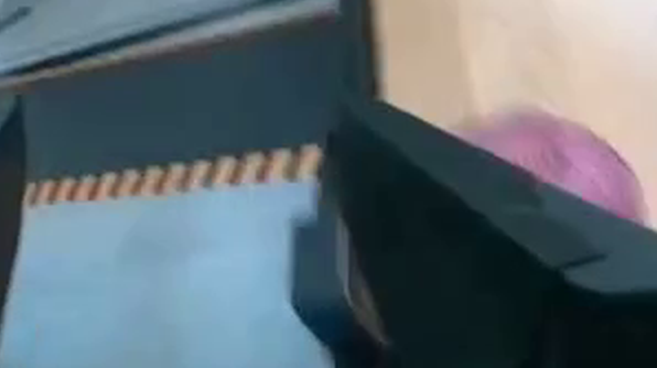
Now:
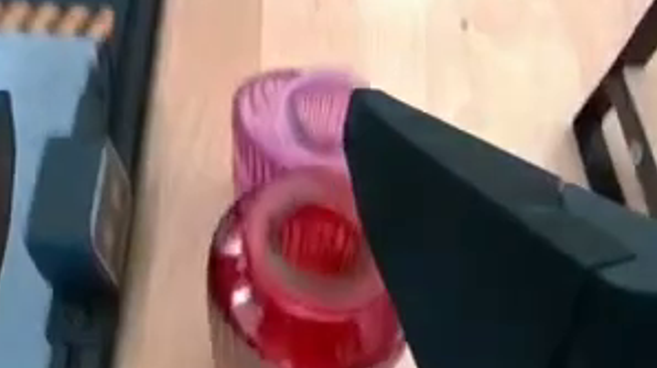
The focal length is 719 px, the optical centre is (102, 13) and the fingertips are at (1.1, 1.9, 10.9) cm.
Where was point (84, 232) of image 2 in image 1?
[339, 292]
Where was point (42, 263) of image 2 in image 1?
[319, 331]
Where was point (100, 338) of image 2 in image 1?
out of view
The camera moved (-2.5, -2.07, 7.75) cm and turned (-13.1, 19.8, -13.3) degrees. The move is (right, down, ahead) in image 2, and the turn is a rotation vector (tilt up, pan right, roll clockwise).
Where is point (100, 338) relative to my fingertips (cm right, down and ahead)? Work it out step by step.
Same point in image 1: out of view, so can't triangulate
Estimated depth ≈ 26.7 cm
Right of the camera = (x - centre x) * depth / focal length = (100 - 102) * 26.7 / 719 = -0.1 cm
Down from the camera = (y - centre y) * depth / focal length = (338 - 13) * 26.7 / 719 = 12.1 cm
From the fingertips = (right, down, depth) - fingertips = (-0.1, 12.1, 26.7) - (1.1, 1.9, 10.9) = (-1.2, 10.2, 15.8) cm
Would closing now pinch that exact spot? no
